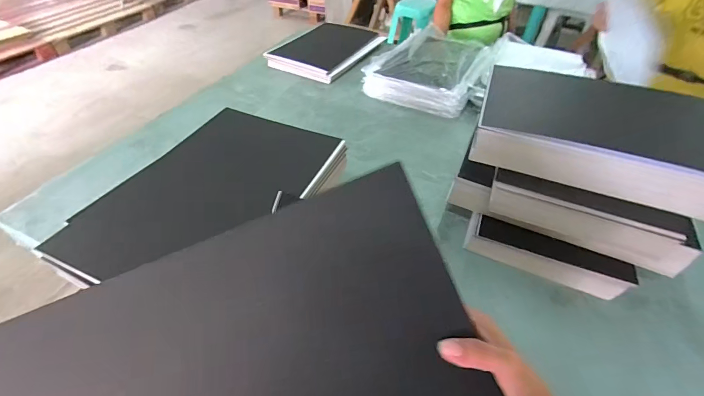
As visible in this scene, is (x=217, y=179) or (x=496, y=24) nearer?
(x=217, y=179)

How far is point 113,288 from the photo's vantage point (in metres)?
0.240

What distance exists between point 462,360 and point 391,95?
2.852 ft

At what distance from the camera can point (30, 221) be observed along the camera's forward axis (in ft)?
2.177

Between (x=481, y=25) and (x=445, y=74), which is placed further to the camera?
(x=481, y=25)

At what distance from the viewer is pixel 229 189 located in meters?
0.618

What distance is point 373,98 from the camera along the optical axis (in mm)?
1044

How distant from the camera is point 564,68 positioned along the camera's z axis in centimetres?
114.4

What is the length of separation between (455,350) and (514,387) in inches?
2.26

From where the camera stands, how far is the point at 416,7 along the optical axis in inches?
95.08

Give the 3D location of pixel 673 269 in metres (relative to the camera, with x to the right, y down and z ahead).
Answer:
(0.497, 0.110, 0.532)

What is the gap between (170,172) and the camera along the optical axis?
23.02 inches

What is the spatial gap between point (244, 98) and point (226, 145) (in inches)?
18.03

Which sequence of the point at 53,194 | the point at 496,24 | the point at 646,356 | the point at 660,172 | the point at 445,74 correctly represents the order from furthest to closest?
the point at 496,24 → the point at 445,74 → the point at 53,194 → the point at 646,356 → the point at 660,172

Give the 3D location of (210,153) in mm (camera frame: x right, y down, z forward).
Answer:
(-248, -79, 603)

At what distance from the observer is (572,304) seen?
22.66 inches

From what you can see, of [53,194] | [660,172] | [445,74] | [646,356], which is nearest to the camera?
[660,172]

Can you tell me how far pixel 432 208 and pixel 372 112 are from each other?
0.400 metres

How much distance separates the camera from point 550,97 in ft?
3.230

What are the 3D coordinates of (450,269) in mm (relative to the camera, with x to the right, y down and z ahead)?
(182, 132, 634)

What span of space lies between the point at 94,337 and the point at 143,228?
0.369 meters

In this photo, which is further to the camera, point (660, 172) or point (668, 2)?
point (668, 2)

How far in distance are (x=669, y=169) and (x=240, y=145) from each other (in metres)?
0.643
